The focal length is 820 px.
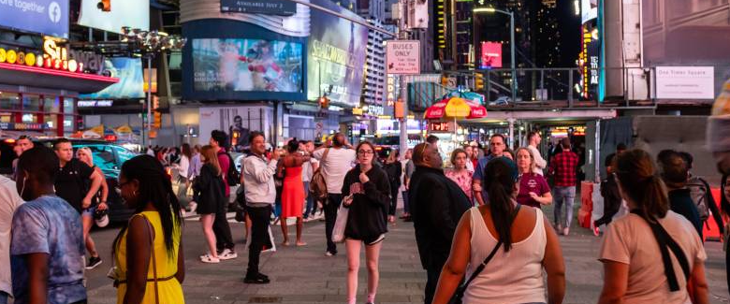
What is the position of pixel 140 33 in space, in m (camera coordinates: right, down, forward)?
(-10.64, -5.64, 38.88)

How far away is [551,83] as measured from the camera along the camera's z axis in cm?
2913

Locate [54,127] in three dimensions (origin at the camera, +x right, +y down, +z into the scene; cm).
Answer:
(-1395, -110, 3690)

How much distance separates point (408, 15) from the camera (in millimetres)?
22142

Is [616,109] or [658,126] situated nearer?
[658,126]

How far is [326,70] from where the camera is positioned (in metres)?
77.7

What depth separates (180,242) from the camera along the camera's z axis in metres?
4.67

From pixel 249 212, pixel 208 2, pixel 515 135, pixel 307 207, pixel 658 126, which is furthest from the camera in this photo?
pixel 208 2

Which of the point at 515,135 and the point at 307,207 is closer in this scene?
the point at 307,207

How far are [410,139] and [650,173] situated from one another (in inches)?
1655

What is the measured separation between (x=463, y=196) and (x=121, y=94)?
2304 inches

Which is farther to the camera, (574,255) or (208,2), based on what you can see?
(208,2)

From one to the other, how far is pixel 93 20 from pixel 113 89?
24.2 meters

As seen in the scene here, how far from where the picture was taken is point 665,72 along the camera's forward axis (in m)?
29.4

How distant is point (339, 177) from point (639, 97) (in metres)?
18.9

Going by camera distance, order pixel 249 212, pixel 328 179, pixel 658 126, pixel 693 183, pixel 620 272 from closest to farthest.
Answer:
1. pixel 620 272
2. pixel 693 183
3. pixel 249 212
4. pixel 328 179
5. pixel 658 126

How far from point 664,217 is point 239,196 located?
39.2ft

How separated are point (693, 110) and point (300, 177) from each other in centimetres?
2049

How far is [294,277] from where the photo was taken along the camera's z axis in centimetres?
1127

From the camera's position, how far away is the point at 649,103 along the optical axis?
29.4 meters

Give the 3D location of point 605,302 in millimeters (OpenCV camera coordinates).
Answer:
(1126, 706, 3884)

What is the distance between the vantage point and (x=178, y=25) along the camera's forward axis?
7029 cm

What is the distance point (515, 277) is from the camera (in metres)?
4.56
